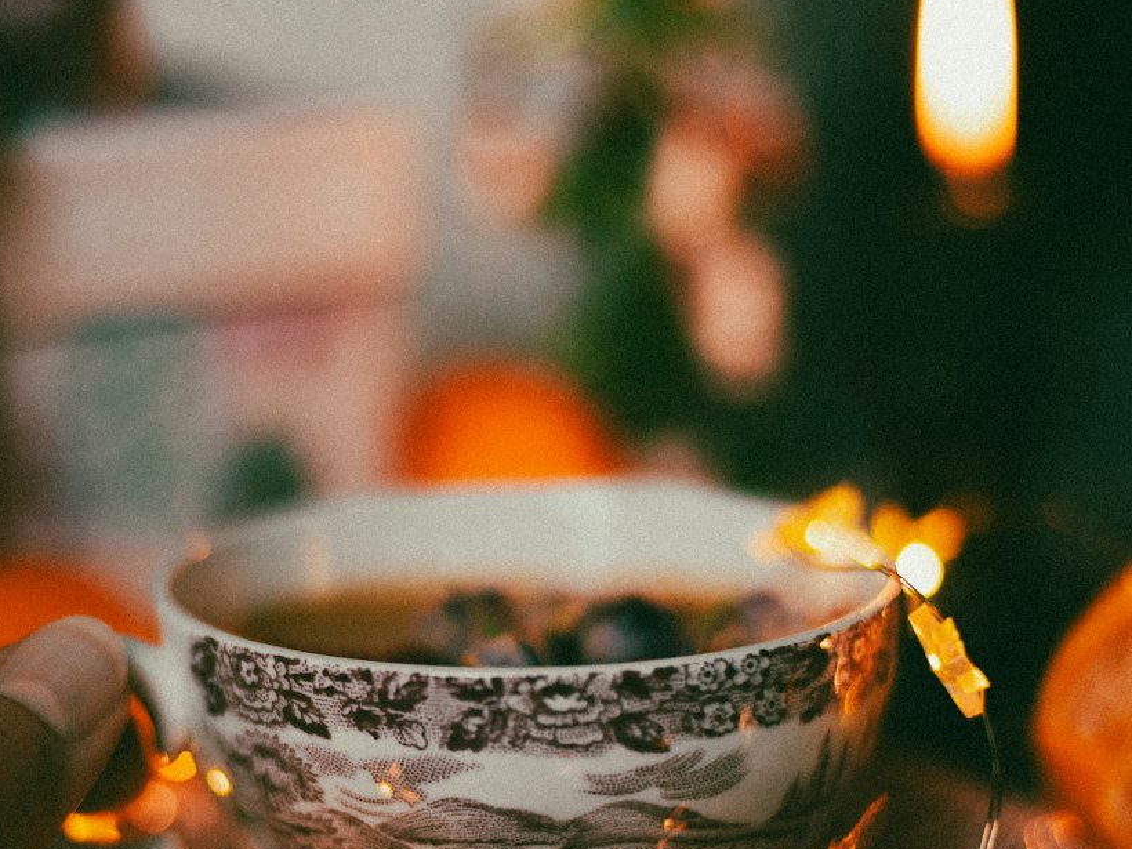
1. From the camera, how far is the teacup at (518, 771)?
13 inches
